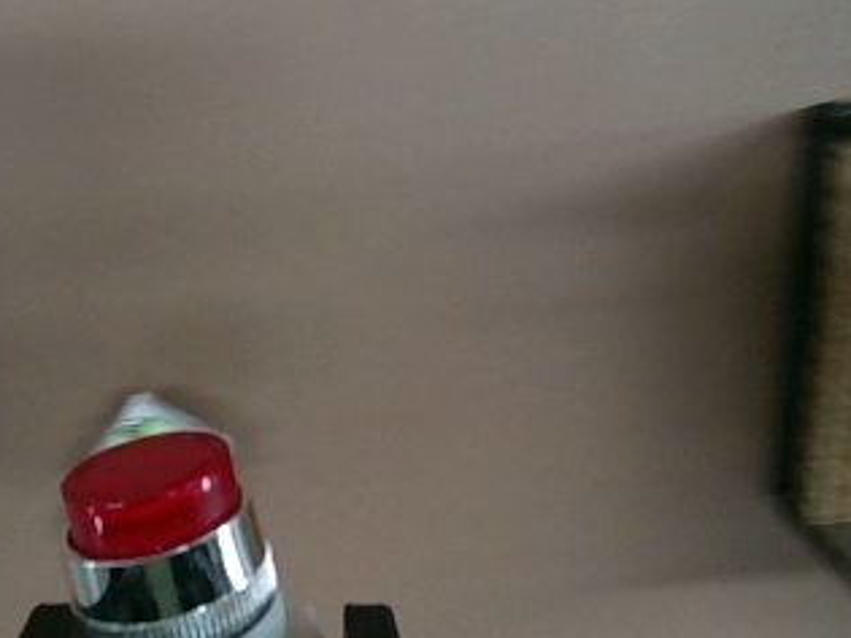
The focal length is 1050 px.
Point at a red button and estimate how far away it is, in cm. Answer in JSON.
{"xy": [144, 498], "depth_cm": 13.2}
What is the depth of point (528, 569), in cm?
41.5
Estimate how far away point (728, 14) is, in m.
0.354
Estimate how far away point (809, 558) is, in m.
0.418
